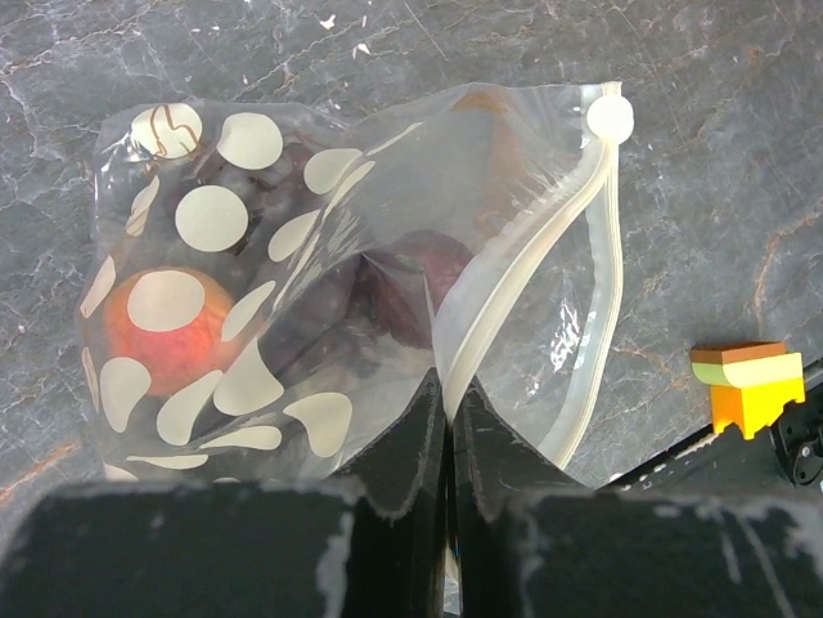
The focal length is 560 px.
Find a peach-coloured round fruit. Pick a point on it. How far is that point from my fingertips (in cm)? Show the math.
Where the fingertips would meet: at (450, 380), depth ≈ 14.9 cm
Peach-coloured round fruit: at (181, 353), depth ≈ 27.6 cm
Ahead = object depth − fingertip depth = 27.6 − 14.9 = 12.7 cm
Right of the fingertips ≈ -13.6 cm
Down from the fingertips ≈ 0.3 cm
Distance = √(ahead² + right² + down²) = √(12.7² + (-13.6)² + 0.3²) = 18.6 cm
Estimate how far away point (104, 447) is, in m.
0.29
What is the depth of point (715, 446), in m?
0.43
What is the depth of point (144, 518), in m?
0.03
